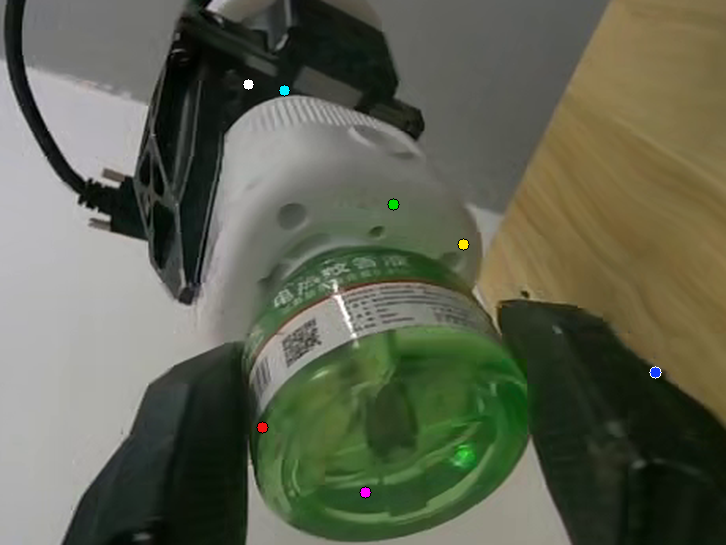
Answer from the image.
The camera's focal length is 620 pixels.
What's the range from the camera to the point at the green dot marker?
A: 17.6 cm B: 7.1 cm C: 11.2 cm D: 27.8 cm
C
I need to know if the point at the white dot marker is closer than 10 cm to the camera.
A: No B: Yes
A
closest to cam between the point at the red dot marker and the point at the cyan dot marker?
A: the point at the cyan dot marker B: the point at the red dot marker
B
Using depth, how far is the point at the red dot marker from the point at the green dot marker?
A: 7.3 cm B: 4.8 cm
B
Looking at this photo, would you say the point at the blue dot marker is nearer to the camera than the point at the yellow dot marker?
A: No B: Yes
B
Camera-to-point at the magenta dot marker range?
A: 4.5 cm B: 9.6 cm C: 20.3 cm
B
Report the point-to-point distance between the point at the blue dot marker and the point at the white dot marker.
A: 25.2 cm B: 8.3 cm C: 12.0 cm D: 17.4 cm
C
